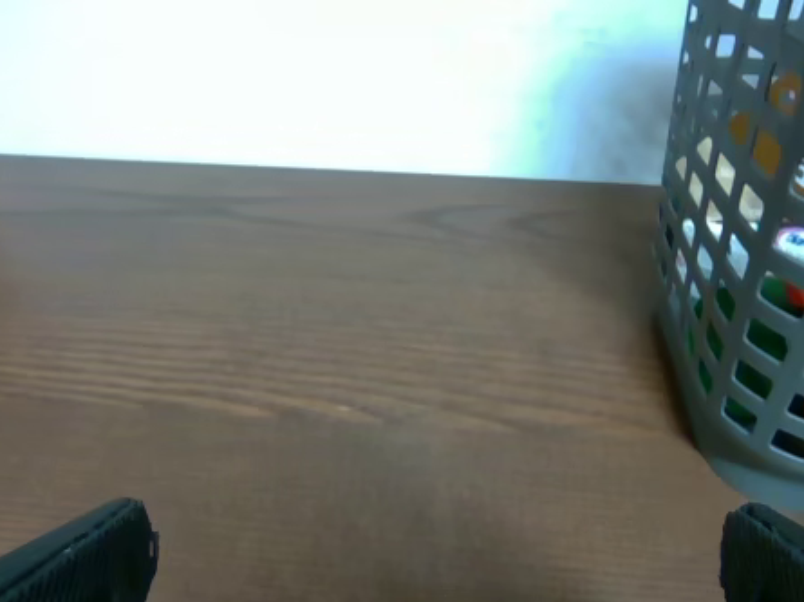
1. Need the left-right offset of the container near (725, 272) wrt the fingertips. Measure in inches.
5.2 to the right
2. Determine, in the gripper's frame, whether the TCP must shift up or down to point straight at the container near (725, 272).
down
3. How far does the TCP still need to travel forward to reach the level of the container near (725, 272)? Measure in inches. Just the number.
7.2
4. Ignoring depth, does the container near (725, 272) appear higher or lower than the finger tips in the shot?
higher
